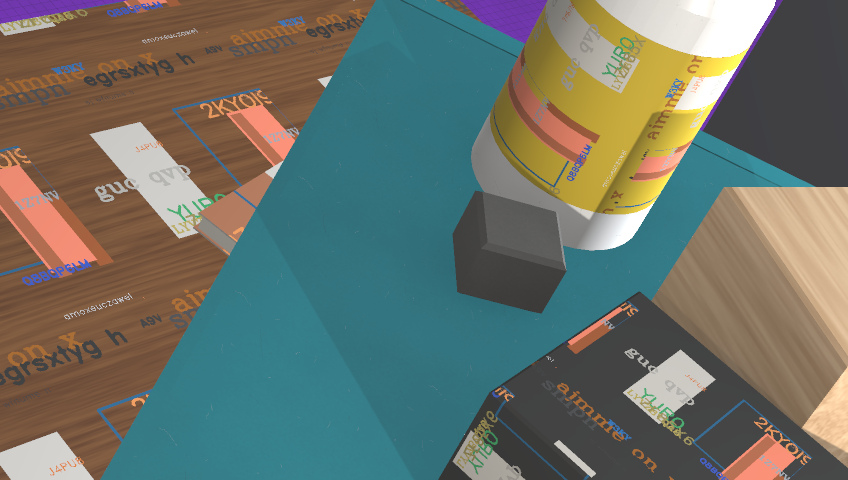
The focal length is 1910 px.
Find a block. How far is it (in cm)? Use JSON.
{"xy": [508, 252], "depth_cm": 52.1}
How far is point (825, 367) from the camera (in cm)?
47.2
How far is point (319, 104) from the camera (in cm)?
57.1
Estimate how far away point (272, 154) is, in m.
1.081
